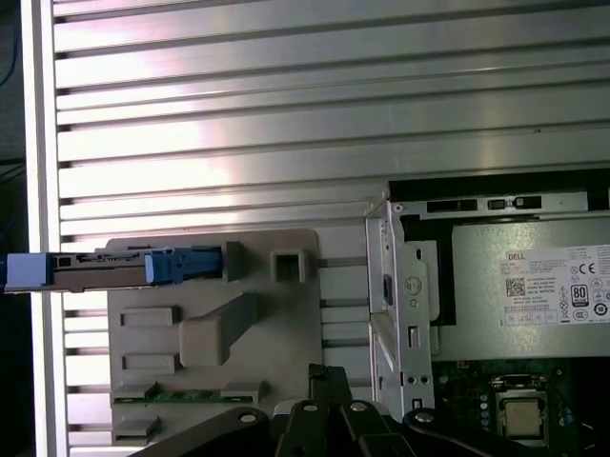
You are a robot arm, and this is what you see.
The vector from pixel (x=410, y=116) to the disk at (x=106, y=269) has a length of thirty centimetres.
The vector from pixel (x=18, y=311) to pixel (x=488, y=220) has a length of one hundred thirty-seven centimetres.
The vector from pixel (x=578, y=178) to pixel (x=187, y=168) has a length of thirty-three centimetres.
